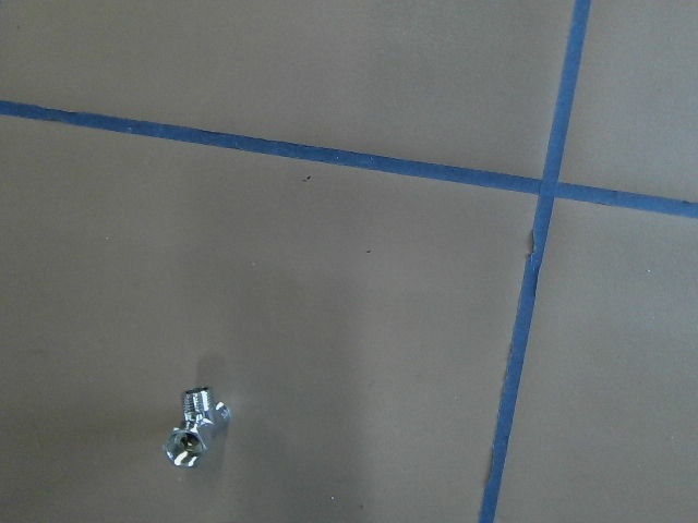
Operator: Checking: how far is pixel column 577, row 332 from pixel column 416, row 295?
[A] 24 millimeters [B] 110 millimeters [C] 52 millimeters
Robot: B
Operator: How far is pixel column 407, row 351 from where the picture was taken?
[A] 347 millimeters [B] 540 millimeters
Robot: A
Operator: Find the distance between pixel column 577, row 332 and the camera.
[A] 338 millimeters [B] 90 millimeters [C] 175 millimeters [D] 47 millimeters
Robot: A
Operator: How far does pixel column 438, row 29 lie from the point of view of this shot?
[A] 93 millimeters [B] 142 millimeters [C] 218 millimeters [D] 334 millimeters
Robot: D
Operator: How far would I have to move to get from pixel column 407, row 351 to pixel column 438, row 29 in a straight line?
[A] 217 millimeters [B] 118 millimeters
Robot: A
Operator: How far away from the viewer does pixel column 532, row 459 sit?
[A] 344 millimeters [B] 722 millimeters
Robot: A
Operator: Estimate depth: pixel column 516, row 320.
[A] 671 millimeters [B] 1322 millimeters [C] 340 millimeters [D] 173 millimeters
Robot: C
